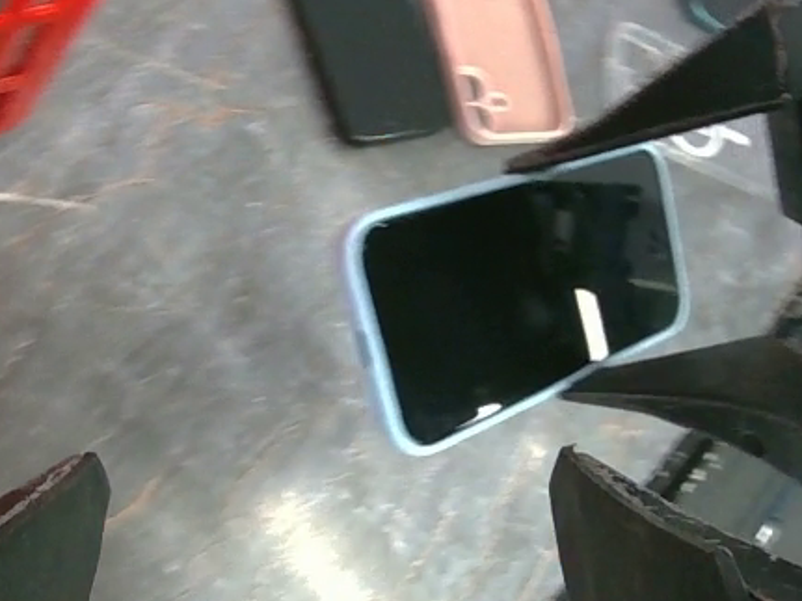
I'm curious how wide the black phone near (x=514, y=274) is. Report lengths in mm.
73

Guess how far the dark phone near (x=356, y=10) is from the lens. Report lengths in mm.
415

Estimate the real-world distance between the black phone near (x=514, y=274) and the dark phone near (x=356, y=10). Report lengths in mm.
225

